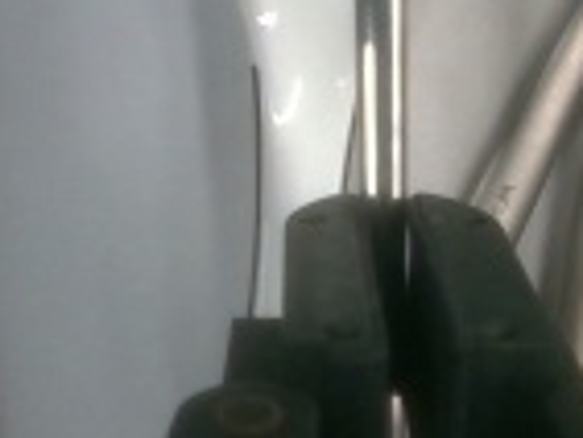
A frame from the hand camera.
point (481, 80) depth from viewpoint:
6 inches
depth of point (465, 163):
6 inches
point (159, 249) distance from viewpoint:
6 inches
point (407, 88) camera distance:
6 inches
